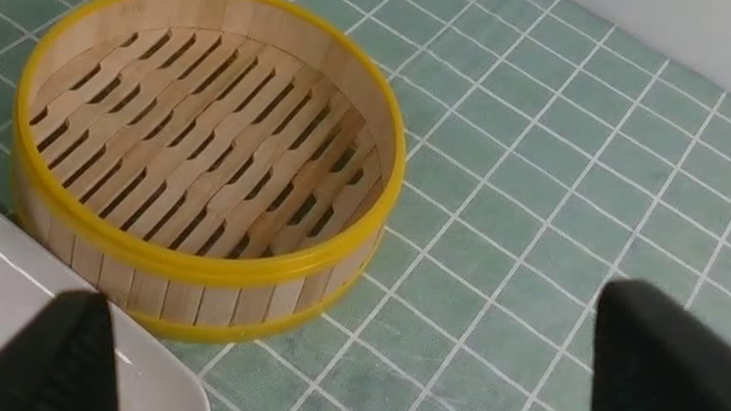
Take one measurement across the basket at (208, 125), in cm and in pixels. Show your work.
True size ≈ 22.8 cm
Opposite edges: (51, 30), (361, 271)
Apparent size = sqrt((361 - 51)^2 + (271 - 30)^2) = 393 px
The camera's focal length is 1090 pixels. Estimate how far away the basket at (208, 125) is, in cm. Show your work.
Distance = focal length * true size / apparent size = 1090 * 22.8 / 393 = 63.2 cm
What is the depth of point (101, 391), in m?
0.11
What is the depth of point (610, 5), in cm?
88.4
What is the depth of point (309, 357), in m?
0.60
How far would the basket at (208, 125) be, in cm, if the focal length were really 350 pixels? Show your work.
Distance = focal length * true size / apparent size = 350 * 22.8 / 393 = 20.3 cm
